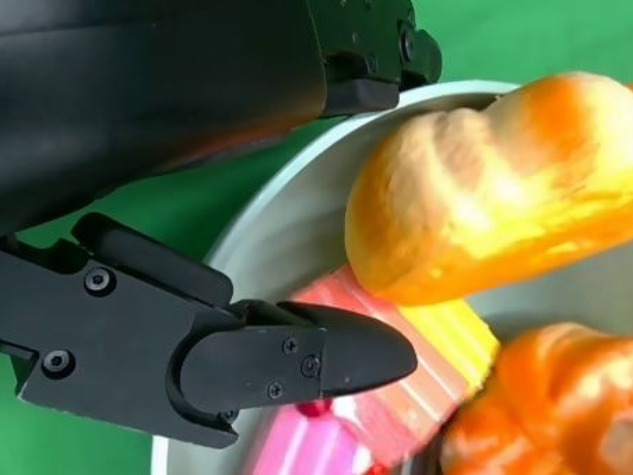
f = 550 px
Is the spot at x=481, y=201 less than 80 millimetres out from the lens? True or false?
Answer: false
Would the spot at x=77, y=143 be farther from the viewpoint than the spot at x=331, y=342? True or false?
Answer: false
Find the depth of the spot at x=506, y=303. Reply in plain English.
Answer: Its depth is about 237 millimetres.
